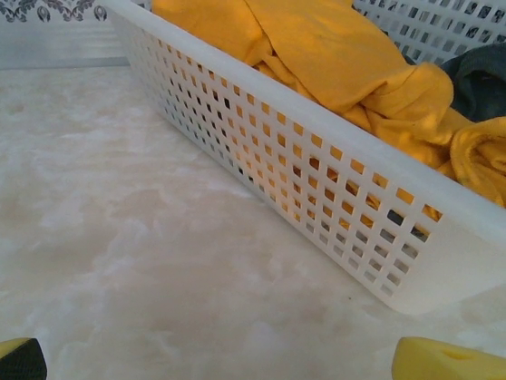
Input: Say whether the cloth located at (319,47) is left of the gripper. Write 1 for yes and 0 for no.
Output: 0
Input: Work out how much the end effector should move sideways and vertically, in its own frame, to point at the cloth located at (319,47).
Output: Right 6.1 centimeters; up 7.4 centimeters.
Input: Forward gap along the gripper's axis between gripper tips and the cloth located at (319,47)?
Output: About 16.7 centimeters.
